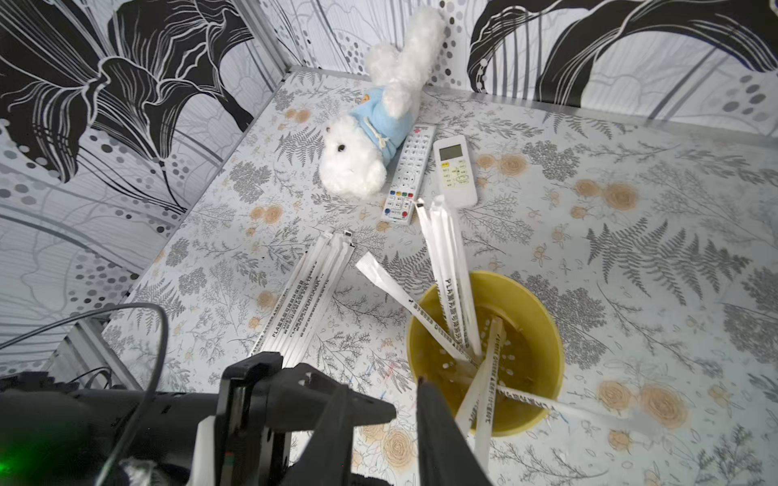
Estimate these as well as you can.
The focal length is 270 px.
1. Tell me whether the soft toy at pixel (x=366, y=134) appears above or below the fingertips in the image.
above
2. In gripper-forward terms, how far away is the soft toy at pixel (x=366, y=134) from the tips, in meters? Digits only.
0.387
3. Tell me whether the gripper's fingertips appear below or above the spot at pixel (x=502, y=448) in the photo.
above
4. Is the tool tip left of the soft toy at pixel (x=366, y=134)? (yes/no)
no
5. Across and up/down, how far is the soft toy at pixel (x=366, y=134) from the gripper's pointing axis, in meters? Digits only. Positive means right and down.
-0.034, -0.040
